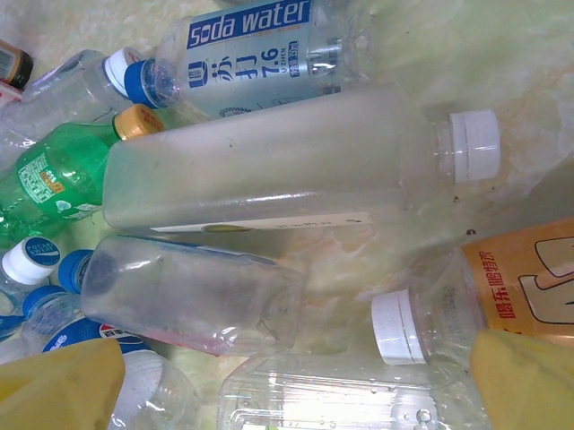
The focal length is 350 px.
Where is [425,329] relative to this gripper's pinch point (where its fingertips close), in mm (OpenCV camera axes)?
(52, 8, 44)

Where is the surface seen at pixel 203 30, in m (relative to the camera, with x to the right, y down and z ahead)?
(-0.048, -0.103, 0.193)

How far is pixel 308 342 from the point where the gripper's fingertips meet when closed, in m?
0.11

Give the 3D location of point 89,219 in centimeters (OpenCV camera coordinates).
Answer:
(-16.7, 0.3, 28.9)

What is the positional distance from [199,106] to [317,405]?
175 millimetres

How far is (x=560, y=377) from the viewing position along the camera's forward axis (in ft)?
0.21

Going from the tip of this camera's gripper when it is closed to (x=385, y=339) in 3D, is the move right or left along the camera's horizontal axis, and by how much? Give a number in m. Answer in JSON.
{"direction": "right", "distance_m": 0.037}

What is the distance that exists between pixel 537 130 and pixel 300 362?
16.8cm

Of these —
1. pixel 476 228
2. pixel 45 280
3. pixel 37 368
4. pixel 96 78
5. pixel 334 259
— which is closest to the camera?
pixel 37 368

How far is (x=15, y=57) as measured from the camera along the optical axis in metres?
0.35

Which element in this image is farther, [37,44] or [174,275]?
[37,44]

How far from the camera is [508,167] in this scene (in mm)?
171

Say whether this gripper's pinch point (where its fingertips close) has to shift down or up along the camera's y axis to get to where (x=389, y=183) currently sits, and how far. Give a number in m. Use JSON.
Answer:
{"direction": "up", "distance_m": 0.049}

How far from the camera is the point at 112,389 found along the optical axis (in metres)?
0.09

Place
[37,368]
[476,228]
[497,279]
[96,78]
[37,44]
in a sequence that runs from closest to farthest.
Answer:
[37,368]
[497,279]
[476,228]
[96,78]
[37,44]

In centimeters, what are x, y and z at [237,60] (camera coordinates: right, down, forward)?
(-2.7, -8.0, 17.9)

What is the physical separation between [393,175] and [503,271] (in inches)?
2.05

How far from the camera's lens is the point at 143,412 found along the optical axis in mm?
176

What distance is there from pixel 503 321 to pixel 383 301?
0.153 ft

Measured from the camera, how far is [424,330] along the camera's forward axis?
0.448 ft

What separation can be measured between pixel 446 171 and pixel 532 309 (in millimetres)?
64

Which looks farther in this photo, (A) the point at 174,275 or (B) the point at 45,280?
(B) the point at 45,280

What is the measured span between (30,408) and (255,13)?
18.4 cm

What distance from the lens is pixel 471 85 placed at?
0.18m

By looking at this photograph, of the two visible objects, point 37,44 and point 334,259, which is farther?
point 37,44

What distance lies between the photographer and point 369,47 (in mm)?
193

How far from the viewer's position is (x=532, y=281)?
113 millimetres
